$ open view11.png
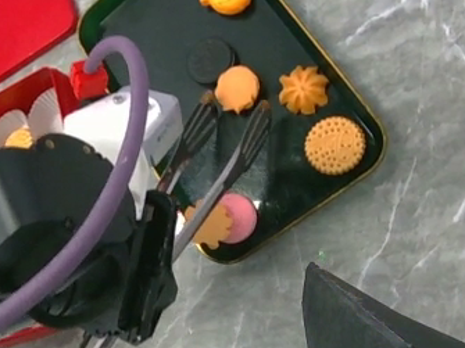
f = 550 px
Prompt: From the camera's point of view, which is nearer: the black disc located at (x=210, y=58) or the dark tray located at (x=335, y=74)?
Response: the dark tray

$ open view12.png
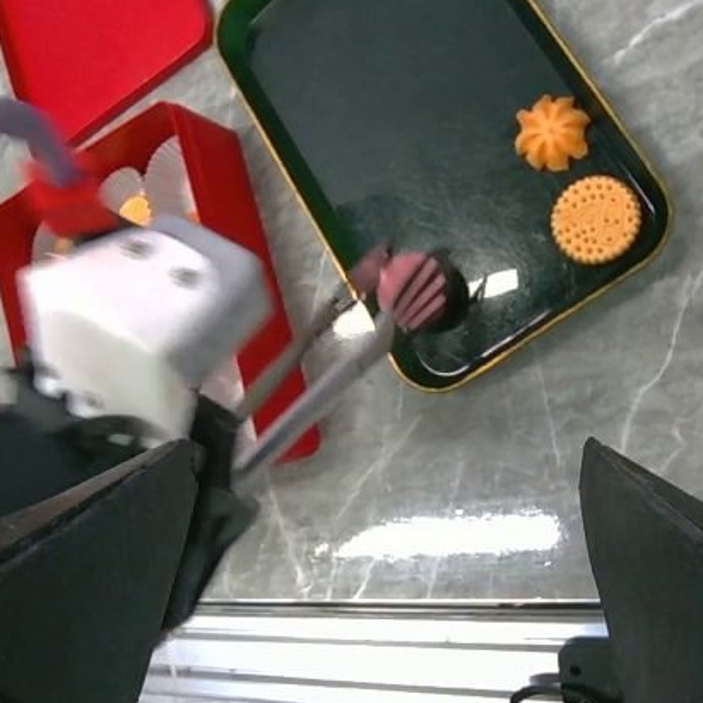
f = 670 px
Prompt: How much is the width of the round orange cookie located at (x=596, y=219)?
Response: 48 millimeters

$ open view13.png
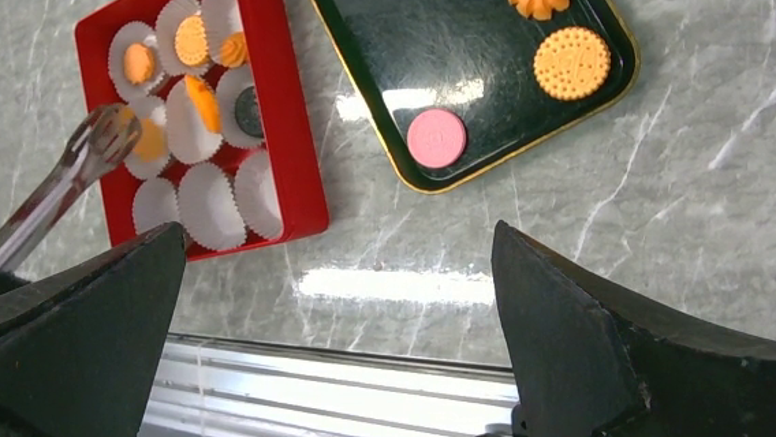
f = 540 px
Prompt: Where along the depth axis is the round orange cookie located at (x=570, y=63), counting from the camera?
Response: 357 millimeters

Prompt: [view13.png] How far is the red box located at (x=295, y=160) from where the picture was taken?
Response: 436 millimeters

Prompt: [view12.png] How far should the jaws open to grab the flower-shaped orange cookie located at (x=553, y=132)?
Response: 38 millimeters

